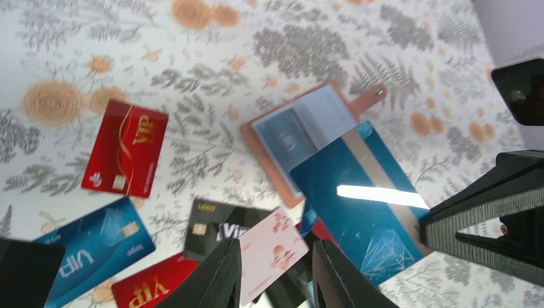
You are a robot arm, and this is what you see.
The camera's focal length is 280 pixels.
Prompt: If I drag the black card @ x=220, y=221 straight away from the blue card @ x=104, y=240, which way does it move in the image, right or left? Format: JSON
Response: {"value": "right"}

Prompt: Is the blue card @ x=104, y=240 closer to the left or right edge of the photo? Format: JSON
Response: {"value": "left"}

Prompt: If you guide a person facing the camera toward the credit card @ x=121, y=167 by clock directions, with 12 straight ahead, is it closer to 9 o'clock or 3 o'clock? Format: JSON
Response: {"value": "3 o'clock"}

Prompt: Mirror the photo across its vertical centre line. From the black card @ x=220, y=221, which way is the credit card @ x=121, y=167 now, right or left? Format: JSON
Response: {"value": "right"}

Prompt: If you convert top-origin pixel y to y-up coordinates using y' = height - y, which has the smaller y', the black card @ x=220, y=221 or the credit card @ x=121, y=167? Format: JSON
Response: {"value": "the black card"}

